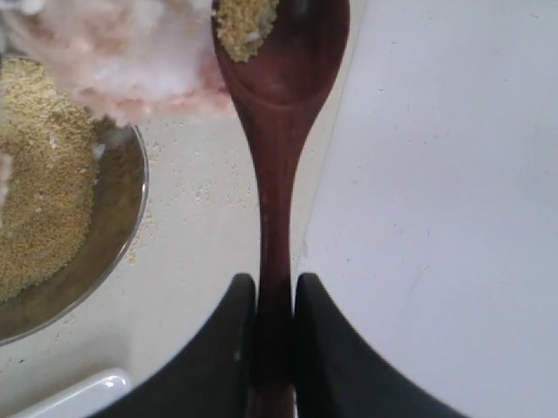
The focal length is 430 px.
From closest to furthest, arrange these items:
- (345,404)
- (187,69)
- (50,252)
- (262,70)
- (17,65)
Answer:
1. (345,404)
2. (262,70)
3. (187,69)
4. (17,65)
5. (50,252)

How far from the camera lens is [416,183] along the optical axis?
0.476m

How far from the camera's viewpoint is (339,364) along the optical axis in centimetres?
7.4

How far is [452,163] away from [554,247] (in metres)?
0.121

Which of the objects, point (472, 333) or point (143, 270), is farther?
point (472, 333)

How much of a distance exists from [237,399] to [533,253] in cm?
42.9

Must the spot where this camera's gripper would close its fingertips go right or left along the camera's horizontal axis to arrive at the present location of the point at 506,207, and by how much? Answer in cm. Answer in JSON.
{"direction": "right", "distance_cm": 22.6}

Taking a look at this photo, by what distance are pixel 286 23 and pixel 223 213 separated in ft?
1.014

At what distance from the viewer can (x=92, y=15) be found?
136mm

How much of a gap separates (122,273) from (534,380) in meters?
0.398

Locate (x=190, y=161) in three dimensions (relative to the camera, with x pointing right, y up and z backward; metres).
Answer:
(-0.071, 0.025, -0.352)

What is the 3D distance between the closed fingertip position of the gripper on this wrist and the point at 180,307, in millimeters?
309

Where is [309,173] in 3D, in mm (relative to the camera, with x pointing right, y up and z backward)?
(38, 21, -512)

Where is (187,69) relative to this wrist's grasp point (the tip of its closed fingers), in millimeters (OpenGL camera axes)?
(-28, 71, -18)

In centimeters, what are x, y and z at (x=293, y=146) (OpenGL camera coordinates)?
(0.4, 1.2, -11.0)

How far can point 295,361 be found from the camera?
105mm

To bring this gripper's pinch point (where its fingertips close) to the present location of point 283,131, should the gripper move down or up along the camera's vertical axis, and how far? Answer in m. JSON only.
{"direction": "up", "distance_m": 0.047}

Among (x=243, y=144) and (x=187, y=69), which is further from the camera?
(x=243, y=144)

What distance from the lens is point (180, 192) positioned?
0.354 meters

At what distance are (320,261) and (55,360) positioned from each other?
0.329m

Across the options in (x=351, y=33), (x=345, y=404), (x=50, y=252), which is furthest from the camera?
(x=351, y=33)

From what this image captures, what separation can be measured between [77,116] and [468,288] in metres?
0.403

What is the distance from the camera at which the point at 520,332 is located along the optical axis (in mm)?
425

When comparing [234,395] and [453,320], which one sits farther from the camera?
[453,320]

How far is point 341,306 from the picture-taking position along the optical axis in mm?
544

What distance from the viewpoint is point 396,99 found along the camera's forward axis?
1.588ft

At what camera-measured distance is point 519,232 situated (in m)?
0.421
